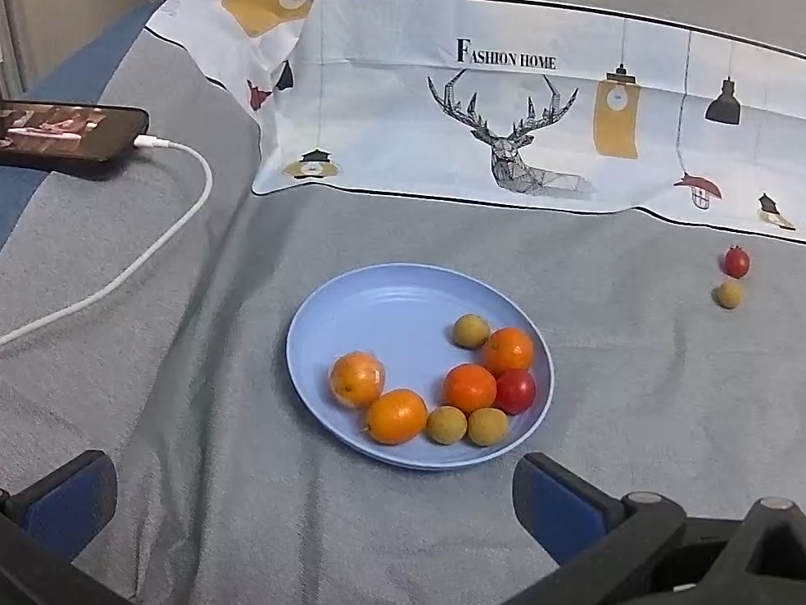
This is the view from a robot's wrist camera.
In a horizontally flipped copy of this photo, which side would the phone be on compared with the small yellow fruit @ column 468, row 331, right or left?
right
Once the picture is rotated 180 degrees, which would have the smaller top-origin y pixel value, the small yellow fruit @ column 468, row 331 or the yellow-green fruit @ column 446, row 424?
the yellow-green fruit
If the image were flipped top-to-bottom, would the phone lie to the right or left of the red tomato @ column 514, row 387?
left
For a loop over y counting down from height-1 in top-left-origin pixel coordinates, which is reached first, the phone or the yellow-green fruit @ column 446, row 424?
the yellow-green fruit
